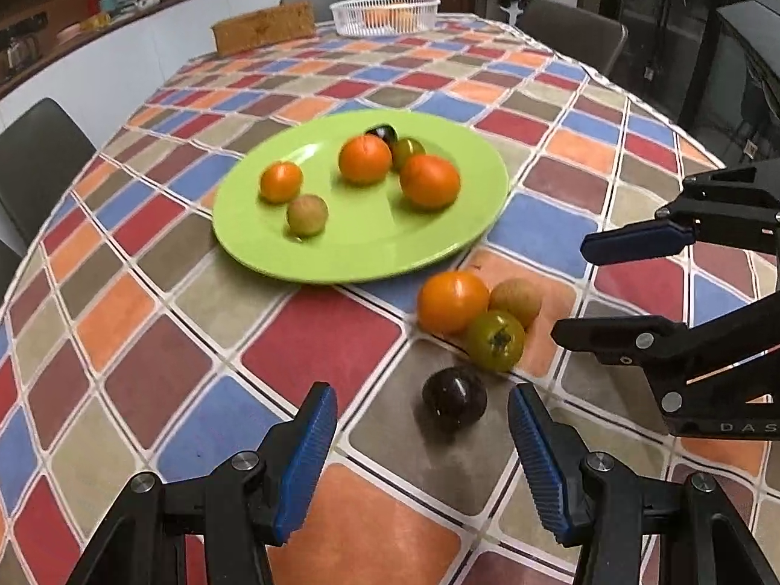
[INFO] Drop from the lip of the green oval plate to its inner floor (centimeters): 1.6
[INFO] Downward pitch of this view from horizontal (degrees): 50
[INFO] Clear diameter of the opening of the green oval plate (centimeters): 19.8
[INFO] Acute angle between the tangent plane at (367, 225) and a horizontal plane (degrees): 1
